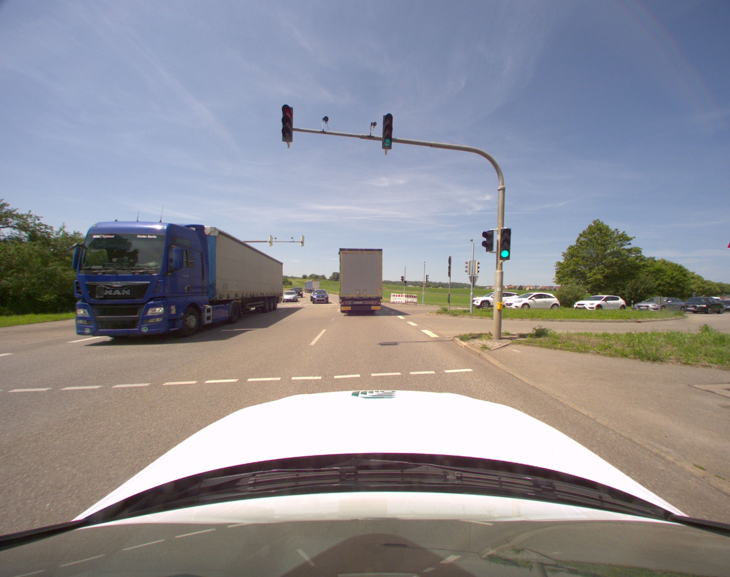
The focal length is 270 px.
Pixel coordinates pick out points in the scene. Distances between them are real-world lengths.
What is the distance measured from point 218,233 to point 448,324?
412 inches

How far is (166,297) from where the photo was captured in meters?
8.38

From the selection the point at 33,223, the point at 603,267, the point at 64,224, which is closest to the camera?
the point at 33,223

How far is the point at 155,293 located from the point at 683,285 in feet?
309

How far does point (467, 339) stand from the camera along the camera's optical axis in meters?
7.54

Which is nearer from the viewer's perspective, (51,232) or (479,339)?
(479,339)

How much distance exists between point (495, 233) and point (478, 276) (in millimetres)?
9668

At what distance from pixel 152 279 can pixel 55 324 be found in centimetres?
952

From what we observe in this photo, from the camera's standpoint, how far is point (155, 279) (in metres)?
8.34

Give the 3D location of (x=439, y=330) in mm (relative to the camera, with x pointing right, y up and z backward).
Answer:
(2633, -1626, -10360)

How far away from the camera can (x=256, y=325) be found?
40.3 ft

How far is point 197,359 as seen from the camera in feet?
20.5

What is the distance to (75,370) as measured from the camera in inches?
212

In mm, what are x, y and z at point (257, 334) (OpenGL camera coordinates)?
(-3997, -1672, -9705)

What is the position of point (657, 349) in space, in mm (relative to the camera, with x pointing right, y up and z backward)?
(6030, -1293, -5727)

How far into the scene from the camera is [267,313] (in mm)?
18817

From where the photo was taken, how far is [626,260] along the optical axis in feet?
113

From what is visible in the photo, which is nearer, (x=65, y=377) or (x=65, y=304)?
(x=65, y=377)

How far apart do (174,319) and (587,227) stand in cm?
4425

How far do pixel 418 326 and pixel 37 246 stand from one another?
2166 centimetres

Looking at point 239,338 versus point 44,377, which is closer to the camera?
point 44,377

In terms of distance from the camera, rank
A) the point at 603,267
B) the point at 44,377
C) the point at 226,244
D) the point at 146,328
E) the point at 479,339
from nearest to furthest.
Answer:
the point at 44,377 < the point at 479,339 < the point at 146,328 < the point at 226,244 < the point at 603,267

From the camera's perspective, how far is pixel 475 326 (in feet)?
37.5
